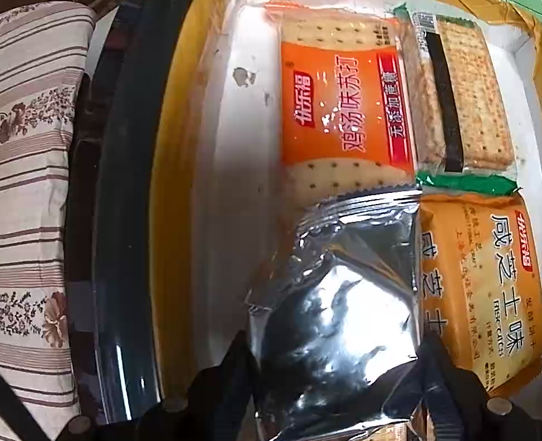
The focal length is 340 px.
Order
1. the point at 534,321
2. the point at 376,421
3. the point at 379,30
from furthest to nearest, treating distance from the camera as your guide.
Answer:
the point at 379,30 > the point at 534,321 > the point at 376,421

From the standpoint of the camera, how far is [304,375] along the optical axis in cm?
9.5

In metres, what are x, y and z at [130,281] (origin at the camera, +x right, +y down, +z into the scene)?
(-0.064, 0.025, 0.142)

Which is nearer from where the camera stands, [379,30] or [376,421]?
[376,421]

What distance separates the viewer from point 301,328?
0.322ft

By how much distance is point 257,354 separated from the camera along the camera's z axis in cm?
9.9

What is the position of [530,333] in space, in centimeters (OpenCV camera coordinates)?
(11.4, 4.9, 11.3)

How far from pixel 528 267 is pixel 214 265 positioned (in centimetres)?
14.0

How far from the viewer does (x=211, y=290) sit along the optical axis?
0.14m

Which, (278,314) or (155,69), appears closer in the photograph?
(278,314)

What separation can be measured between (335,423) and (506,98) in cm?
19.3

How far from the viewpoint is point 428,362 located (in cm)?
9.0

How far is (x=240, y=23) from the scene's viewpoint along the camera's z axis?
160 millimetres

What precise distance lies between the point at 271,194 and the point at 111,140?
0.283ft

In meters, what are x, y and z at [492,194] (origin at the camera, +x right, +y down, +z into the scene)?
(0.097, -0.014, 0.129)

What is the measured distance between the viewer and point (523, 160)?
0.15 m

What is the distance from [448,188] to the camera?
0.13 m

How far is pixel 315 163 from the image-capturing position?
0.424 feet

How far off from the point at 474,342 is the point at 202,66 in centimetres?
14.7

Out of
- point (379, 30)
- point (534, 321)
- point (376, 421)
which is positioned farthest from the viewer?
point (379, 30)

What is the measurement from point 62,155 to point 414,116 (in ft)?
1.39

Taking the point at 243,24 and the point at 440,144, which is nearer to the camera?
the point at 440,144

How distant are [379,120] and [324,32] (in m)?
0.05
